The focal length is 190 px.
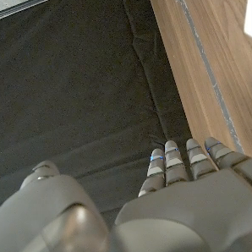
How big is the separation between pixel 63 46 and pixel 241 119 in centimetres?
73.1

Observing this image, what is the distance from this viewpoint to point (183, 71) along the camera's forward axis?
46.4 centimetres

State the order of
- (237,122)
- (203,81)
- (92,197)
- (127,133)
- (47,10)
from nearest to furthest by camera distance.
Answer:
1. (237,122)
2. (203,81)
3. (92,197)
4. (127,133)
5. (47,10)

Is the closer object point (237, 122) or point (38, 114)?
point (237, 122)

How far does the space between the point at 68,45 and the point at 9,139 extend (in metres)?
0.381

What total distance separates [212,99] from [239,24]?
0.141 meters

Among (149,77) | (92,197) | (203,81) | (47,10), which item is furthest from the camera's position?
(47,10)

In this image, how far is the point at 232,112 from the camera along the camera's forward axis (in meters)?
0.251

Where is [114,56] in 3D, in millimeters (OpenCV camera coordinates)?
(-36, -232, 705)

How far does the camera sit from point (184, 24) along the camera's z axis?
0.377 metres

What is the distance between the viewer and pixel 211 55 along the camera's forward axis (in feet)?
0.928

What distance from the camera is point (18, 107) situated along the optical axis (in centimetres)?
72.5

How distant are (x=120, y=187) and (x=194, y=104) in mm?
291

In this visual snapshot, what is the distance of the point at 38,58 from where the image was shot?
78.9 cm

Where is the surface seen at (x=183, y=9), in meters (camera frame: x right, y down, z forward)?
(0.114, -0.209, 0.367)

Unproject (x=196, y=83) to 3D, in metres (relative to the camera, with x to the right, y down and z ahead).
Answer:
(0.150, -0.082, 0.384)

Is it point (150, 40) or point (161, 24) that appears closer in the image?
point (161, 24)

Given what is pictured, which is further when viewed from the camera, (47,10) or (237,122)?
(47,10)

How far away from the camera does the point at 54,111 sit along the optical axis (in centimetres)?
68.1

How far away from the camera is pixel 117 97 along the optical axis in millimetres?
640

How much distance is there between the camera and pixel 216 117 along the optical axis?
31.8 centimetres

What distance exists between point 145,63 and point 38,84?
397 mm

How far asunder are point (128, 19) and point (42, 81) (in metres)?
0.391
